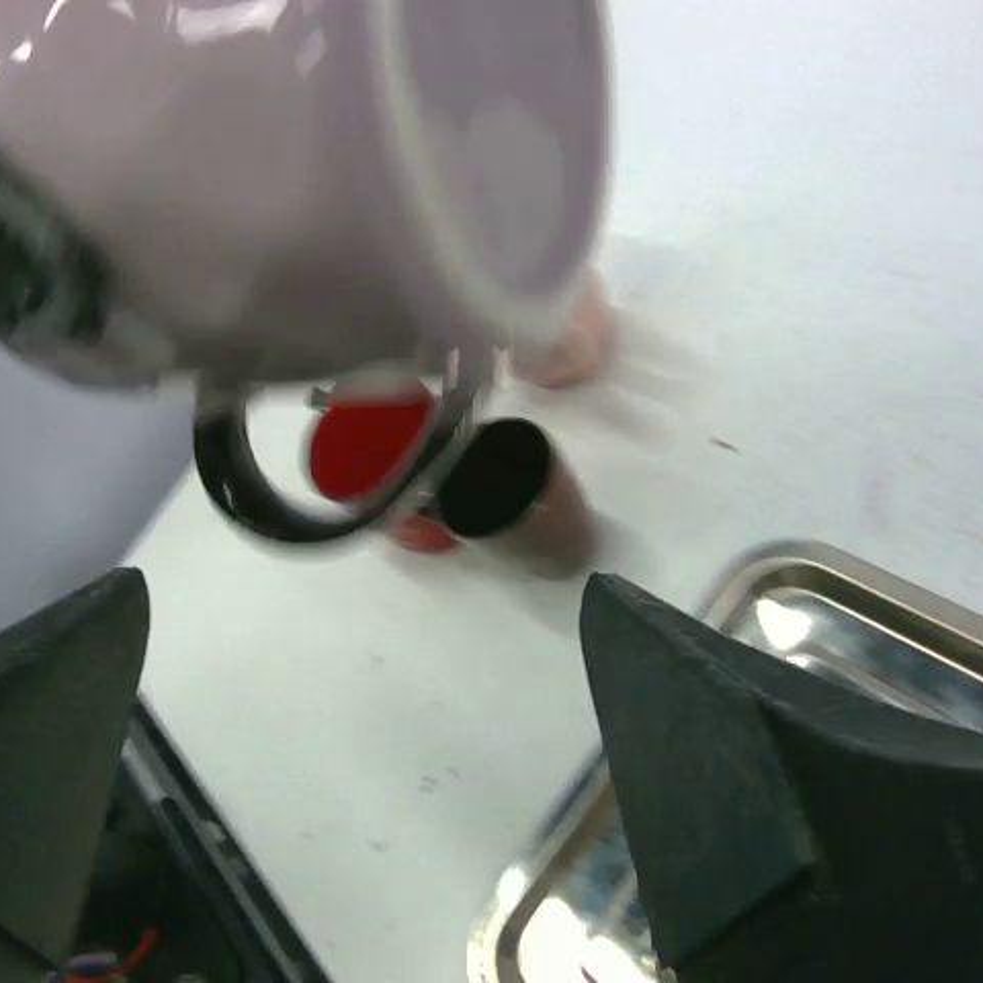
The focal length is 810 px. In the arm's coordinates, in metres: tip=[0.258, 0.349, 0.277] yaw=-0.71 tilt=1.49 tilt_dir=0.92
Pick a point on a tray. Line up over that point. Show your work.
Tray: at (564, 920)
Spot straight below the gripper: (748, 838)
Offset right in the image ≈ -0.087 m
Offset up in the image ≈ -0.025 m
Image right, in the arm's axes = (cos(yaw), sin(yaw)) = (cos(-0.71), sin(-0.71)) = (0.758, -0.652)
Image up, in the arm's axes = (-sin(yaw), cos(yaw)) = (0.652, 0.758)
Move = offset right × image right + offset up × image up = -0.087 × (0.758, -0.652) + (-0.025) × (0.652, 0.758) = (-0.082, 0.038) m
Goal = tip + move = (0.258, 0.349) + (-0.082, 0.038) = (0.176, 0.387) m
Distance to move = √((-0.082)² + 0.038²) = 0.090 m
Lined up before moving (within 0.02 m)? 0.090 ≥ 0.02, so no
